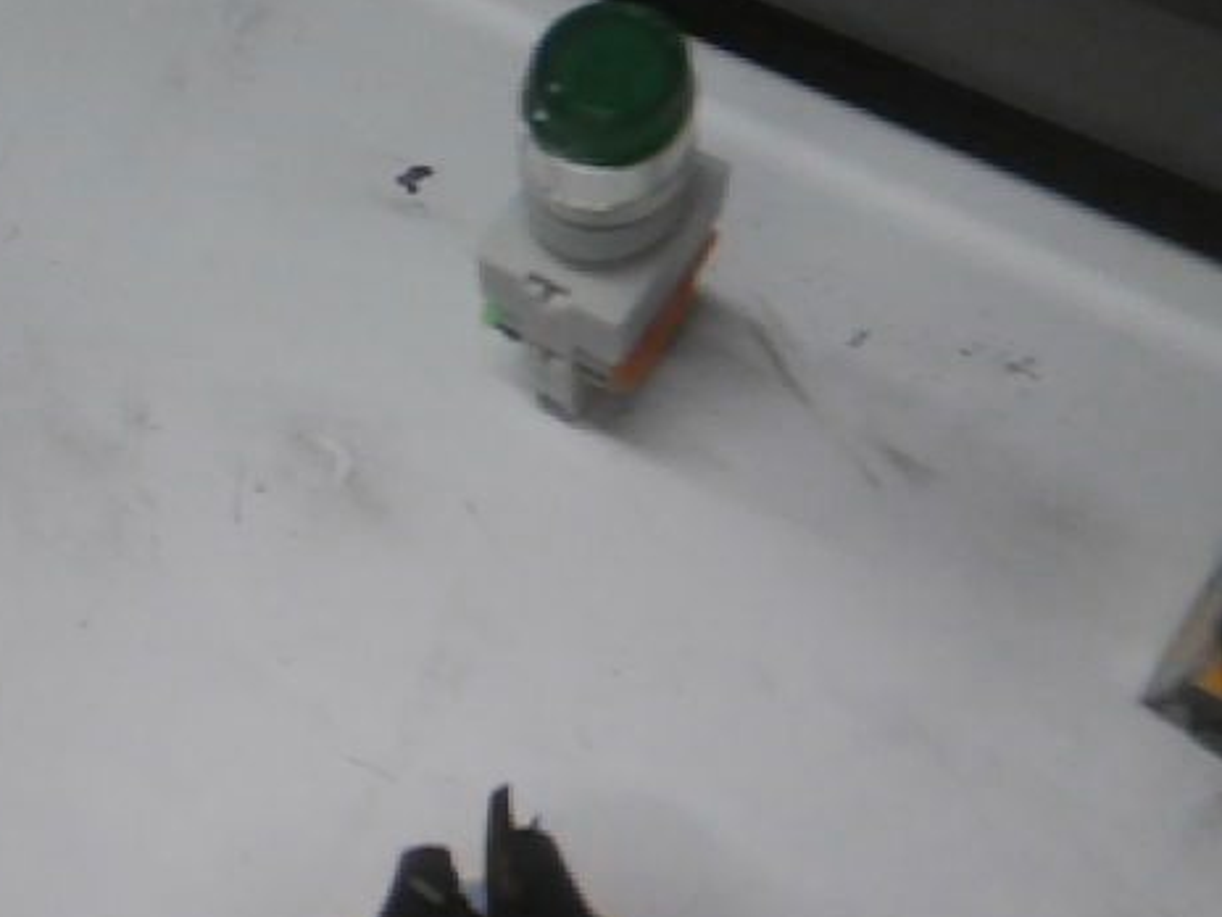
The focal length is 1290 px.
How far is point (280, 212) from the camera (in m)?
0.284
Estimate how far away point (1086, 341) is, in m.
0.258
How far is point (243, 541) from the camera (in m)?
0.258
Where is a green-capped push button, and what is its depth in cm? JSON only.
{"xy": [609, 85], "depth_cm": 18.9}
